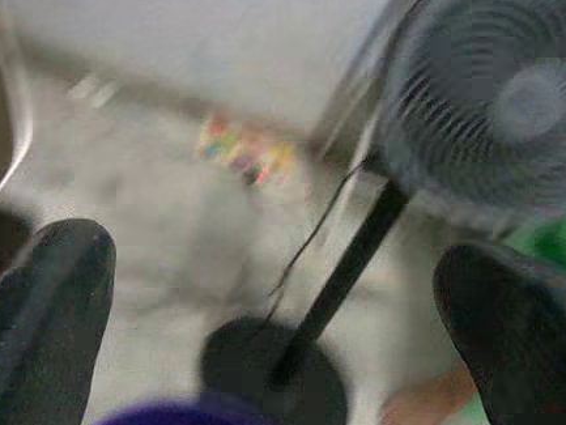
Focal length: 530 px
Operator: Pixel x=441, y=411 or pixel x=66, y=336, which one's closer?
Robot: Looks like pixel x=66, y=336.
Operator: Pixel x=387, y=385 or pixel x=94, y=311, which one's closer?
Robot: Looks like pixel x=94, y=311.
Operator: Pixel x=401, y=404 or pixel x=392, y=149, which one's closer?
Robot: Looks like pixel x=392, y=149.
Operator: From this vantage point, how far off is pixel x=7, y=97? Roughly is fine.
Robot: It's about 16 inches away.
